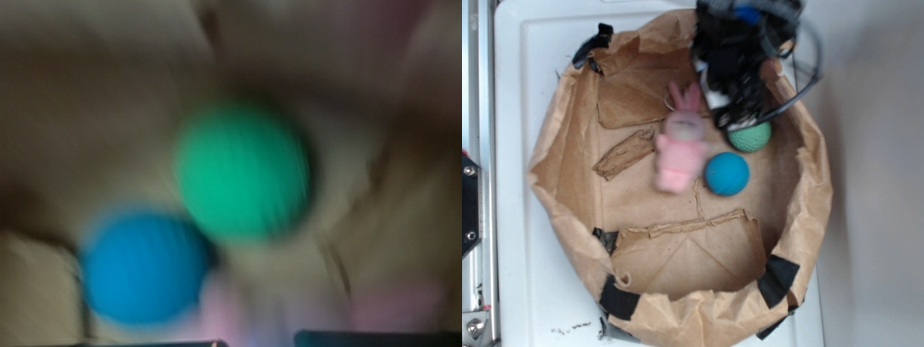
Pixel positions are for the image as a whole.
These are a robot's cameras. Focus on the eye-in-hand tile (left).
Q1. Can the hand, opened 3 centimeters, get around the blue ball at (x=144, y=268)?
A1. no

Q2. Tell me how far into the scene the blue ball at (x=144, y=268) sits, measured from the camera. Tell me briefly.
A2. 12.1 centimeters, roughly.

